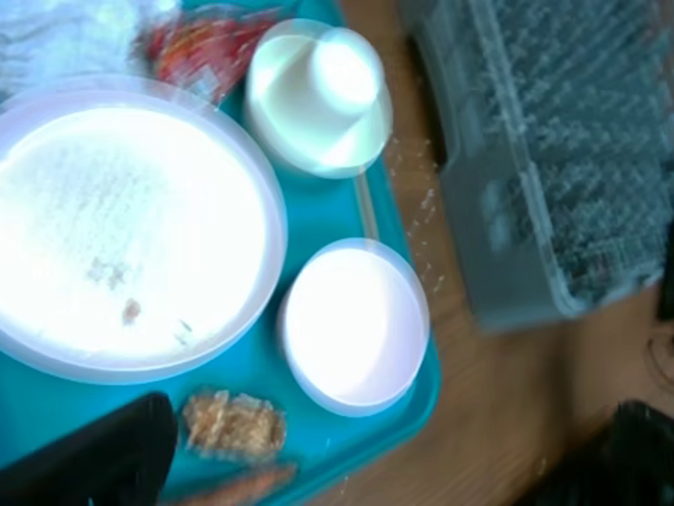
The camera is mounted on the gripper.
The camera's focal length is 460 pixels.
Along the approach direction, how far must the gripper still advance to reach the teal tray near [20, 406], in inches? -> roughly 4.5 inches
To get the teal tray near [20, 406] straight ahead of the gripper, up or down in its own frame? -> down
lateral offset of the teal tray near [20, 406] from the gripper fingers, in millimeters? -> left 205 millimeters
